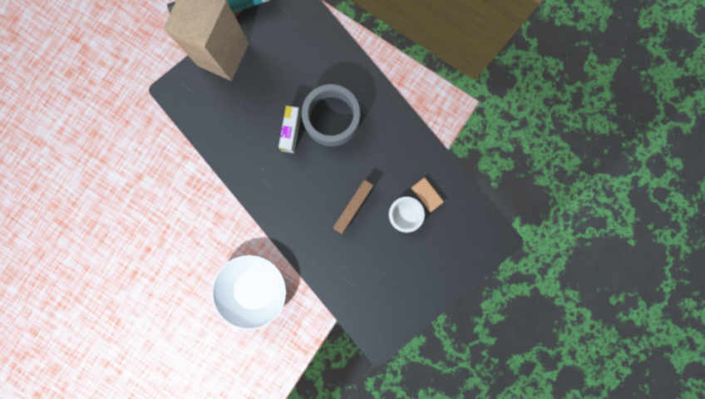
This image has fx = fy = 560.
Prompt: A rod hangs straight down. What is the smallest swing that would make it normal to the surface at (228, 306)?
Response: 56 deg

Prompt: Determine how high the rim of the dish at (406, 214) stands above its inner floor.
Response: 1.8 cm

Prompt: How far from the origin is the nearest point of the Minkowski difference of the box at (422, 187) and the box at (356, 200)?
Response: 6.6 cm

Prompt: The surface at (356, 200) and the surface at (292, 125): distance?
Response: 16.4 cm

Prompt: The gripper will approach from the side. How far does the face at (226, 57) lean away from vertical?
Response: 0 deg

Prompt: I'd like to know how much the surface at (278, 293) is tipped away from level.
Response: 55 deg

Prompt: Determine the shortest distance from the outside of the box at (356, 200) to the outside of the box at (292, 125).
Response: 12.7 cm

